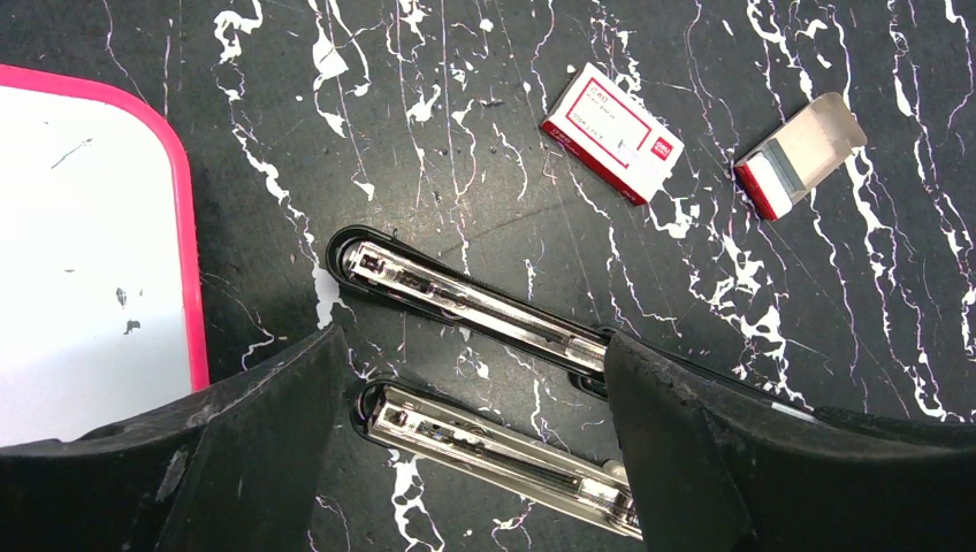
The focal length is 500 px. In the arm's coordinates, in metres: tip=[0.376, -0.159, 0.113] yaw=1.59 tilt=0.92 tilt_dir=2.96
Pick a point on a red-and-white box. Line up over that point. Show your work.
Red-and-white box: at (597, 121)
Where the gripper would land: (425, 320)
Offset right in the image ≈ 0.086 m
Offset up in the image ≈ 0.099 m
Image right, in the arm's axes = (cos(yaw), sin(yaw)) = (cos(1.59), sin(1.59)) = (-0.019, 1.000)
Image up, in the arm's axes = (-sin(yaw), cos(yaw)) = (-1.000, -0.019)
Move = offset right × image right + offset up × image up = 0.086 × (-0.019, 1.000) + 0.099 × (-1.000, -0.019) = (-0.101, 0.084) m
Target = tip + move = (0.376, -0.159) + (-0.101, 0.084) = (0.275, -0.075) m
Length of the move = √((-0.101)² + 0.084²) = 0.131 m
Lined up before moving (within 0.02 m)? 0.131 ≥ 0.02, so no
